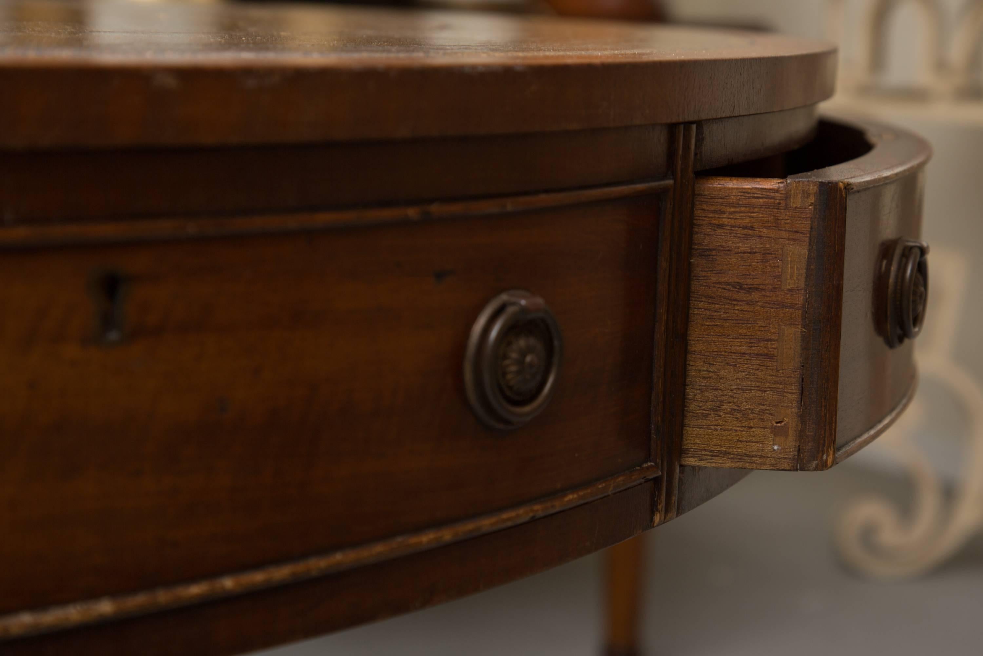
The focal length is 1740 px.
depth to the keyhole at x=109, y=306: 20.5 inches
farthest of the surface at x=122, y=488 and the surface at x=852, y=290: the surface at x=852, y=290
real distance the open drawer at x=805, y=301 to the keyhole at x=109, y=306: 9.9 inches
camera depth of the open drawer at x=805, y=301: 24.7 inches
the surface at x=852, y=290 / the surface at x=384, y=556 distance: 8.1 inches
the surface at x=122, y=488 ↔ the surface at x=324, y=291 distance: 3.4 inches
distance from camera to the surface at x=384, y=556: 22.6 inches
